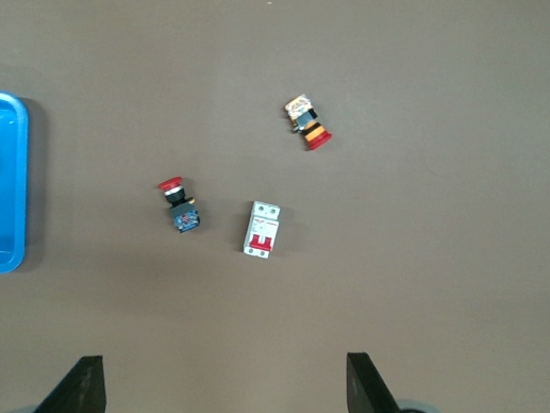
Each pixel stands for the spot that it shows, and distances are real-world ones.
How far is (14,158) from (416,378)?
0.730 metres

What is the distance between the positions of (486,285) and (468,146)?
230 mm

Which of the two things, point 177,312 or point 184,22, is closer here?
point 184,22

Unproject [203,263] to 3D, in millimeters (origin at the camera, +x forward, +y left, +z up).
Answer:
(638, 112, -89)

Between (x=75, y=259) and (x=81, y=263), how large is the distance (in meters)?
0.012

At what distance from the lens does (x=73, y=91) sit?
23.03 inches

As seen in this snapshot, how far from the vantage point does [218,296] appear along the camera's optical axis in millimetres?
648

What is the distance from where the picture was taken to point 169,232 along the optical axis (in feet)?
2.055

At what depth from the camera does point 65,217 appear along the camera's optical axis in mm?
609

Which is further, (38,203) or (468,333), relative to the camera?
(468,333)

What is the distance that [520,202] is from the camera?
2.202 feet

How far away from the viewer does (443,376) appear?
703 millimetres

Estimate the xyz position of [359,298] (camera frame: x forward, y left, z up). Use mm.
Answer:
(670, -135, -149)

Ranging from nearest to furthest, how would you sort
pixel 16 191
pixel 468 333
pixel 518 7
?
1. pixel 16 191
2. pixel 518 7
3. pixel 468 333

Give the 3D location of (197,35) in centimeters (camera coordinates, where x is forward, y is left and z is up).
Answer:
(59.1, 11.3, 24.7)

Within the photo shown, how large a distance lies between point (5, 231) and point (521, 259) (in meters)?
0.817

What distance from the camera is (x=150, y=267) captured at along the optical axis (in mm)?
631

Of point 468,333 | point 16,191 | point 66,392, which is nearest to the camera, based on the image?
point 66,392

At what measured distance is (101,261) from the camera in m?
0.623

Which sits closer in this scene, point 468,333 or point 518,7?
point 518,7

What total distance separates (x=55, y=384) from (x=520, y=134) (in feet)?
2.756

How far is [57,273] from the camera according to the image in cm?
61.9

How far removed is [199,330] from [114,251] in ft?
0.603
